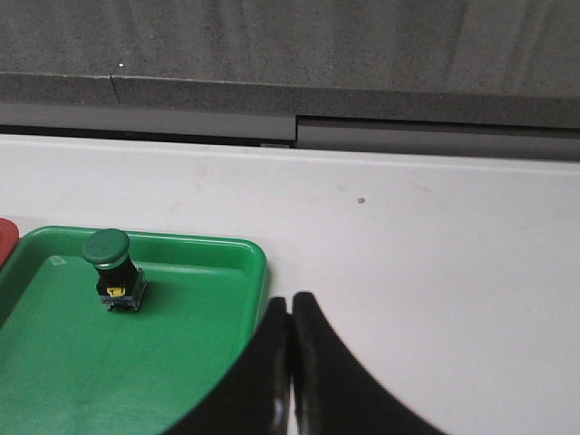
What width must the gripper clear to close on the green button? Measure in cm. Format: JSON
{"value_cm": 3.7}
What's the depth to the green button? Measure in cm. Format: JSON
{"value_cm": 37.6}
